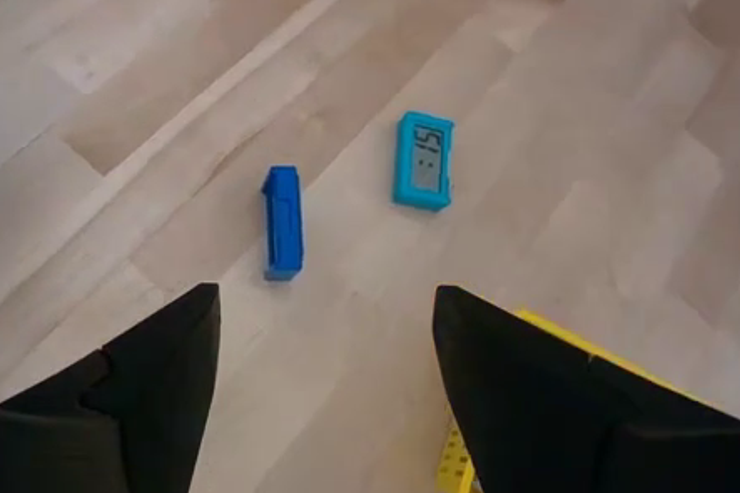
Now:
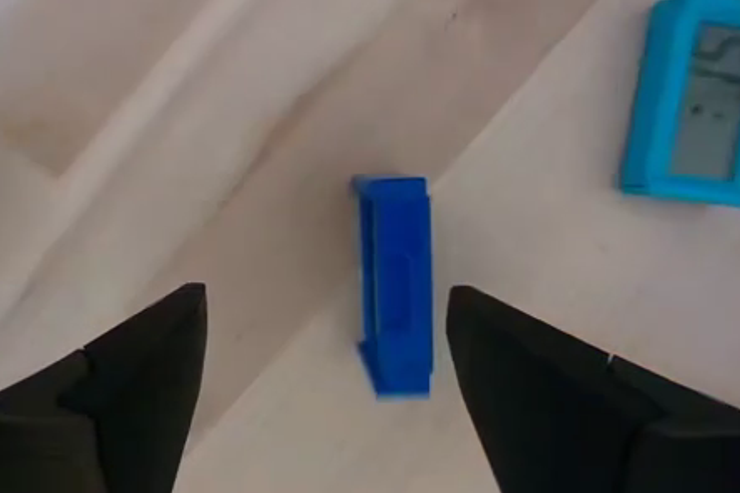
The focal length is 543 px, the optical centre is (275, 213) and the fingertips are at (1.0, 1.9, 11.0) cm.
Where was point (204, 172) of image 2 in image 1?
[185, 179]
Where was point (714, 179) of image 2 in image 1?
[433, 191]
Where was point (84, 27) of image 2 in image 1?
[130, 104]
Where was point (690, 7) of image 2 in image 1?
[409, 118]
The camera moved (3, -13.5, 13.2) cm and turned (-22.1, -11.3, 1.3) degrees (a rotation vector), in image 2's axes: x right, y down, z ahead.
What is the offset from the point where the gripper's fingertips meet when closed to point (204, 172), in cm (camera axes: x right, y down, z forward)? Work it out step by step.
In image 1: (185, 179)
Lens distortion: small
With the camera's turn undone = (185, 179) rotated by (22.1, 11.3, -1.3) degrees = (287, -46)
Shift in y = -46 − 172 = -218 px
Pixels from centre = -46 − 213 = -259 px
Depth = (focal length × move down − pixels from centre × move ahead) ÷ shift = (543 × (-13.5) − (-259) × 13.2) ÷ (-218) = (-7330.5 − (-3418.8)) ÷ (-218) = -3911.7 ÷ (-218) = 17.9 cm
Right of the camera = (x − centre x) × depth ÷ focal length = (204 − 275) × 17.9 ÷ 543 = -2.3 cm
Down from the camera = (y − centre y) × depth ÷ focal length = (172 − 213) × 17.9 ÷ 543 = -1.4 cm
From the fingertips = (right, down, depth) − fingertips = (-2.3, -1.4, 17.9) − (1.0, 1.9, 11.0) = (-3.3, -3.3, 6.9) cm
Would closing now pinch that exact spot? no
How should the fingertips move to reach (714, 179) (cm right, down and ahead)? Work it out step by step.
In image 1: (433, 191)
Lens distortion: small
With the camera's turn undone = (433, 191) rotated by (22.1, 11.3, -1.3) degrees = (580, -53)
Shift in y = -53 − 179 = -232 px
Pixels from centre = -53 − 213 = -266 px
Depth = (focal length × move down − pixels from centre × move ahead) ÷ shift = (543 × (-13.5) − (-266) × 13.2) ÷ (-232) = (-7330.5 − (-3511.2)) ÷ (-232) = -3819.3 ÷ (-232) = 16.5 cm
Right of the camera ≈ 13.5 cm
Down from the camera ≈ -1.0 cm
From the fingertips = (right, down, depth) − fingertips = (13.5, -1.0, 16.5) − (1.0, 1.9, 11.0) = (12.5, -2.9, 5.5) cm
Would closing now pinch that exact spot? no
